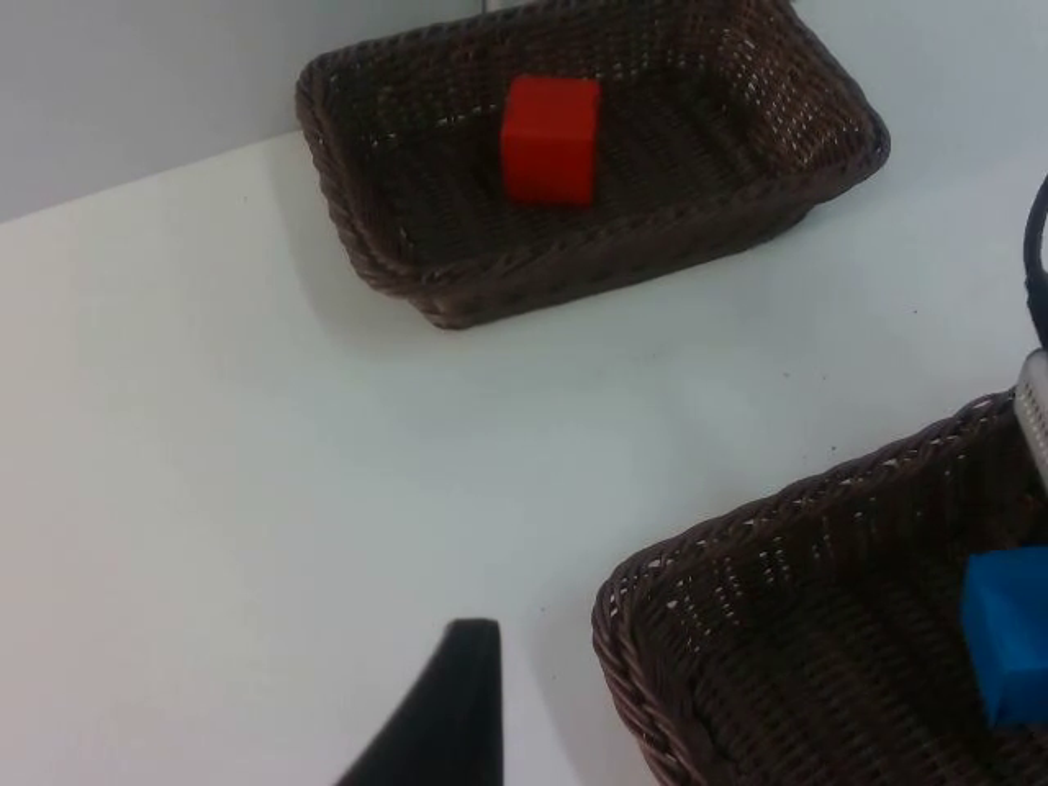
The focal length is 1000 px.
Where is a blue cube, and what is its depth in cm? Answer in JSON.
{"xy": [1006, 582], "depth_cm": 39.3}
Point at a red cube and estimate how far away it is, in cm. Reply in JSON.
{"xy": [551, 113], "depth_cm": 54.7}
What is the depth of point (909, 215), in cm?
59.8
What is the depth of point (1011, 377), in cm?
53.2
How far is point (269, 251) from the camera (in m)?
0.590
